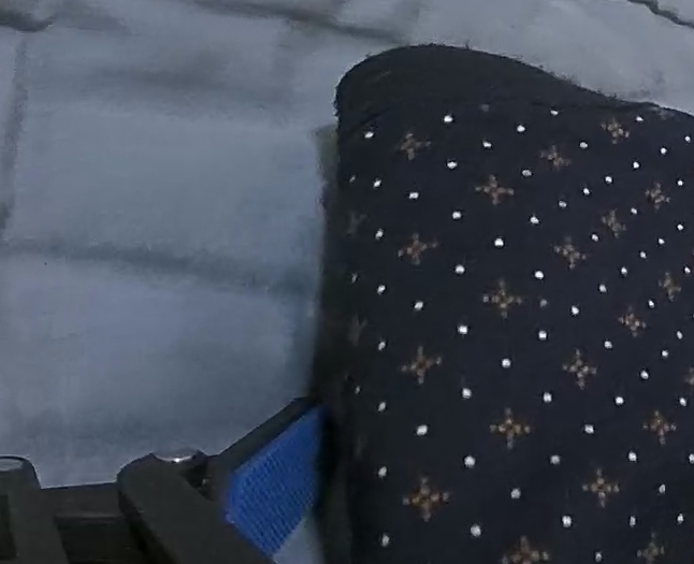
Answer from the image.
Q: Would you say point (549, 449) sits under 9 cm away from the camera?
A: no
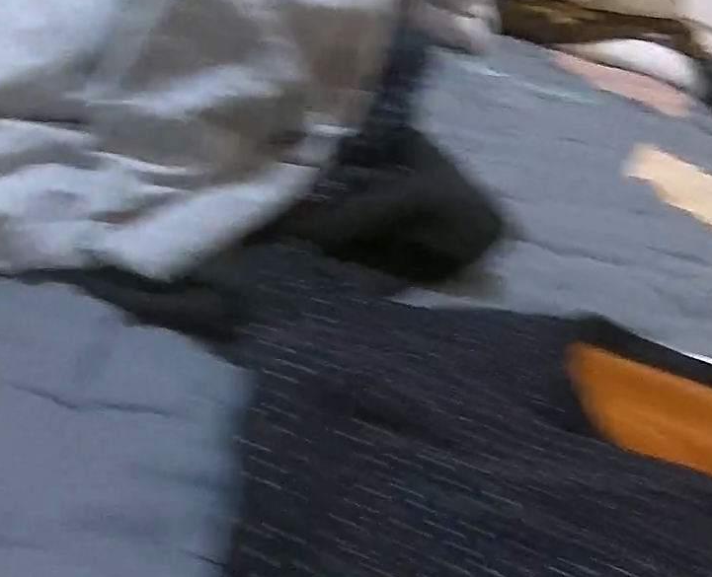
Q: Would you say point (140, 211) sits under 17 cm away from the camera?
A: no
